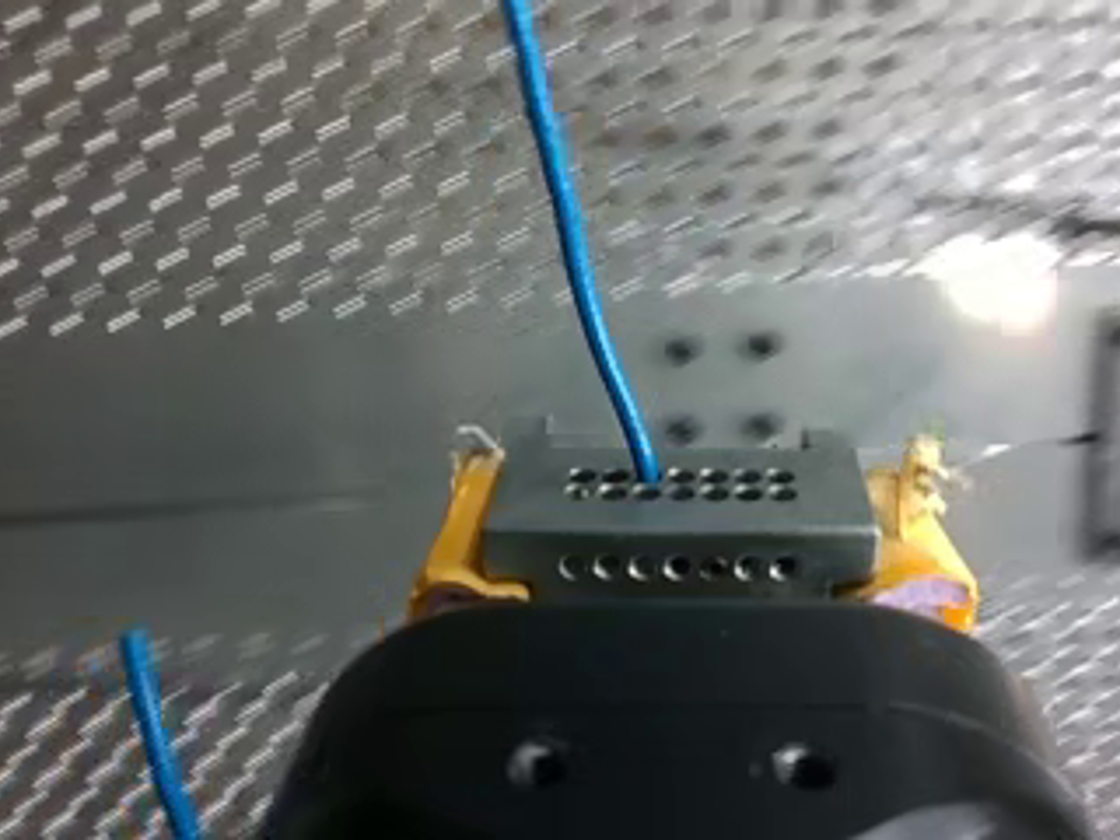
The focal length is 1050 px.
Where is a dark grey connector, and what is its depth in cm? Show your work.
Position in the image: (673, 537)
Edges: (489, 511), (877, 527)
Size in pixels = √((877 − 489)² + (527 − 511)²) = 388 px
Real size ≈ 4.3 cm
Depth = focal length × real size / size in pixels = 1050 × 4.3 / 388 = 11.6 cm
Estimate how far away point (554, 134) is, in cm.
35.8
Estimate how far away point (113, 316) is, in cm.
37.5
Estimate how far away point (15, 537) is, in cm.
39.0
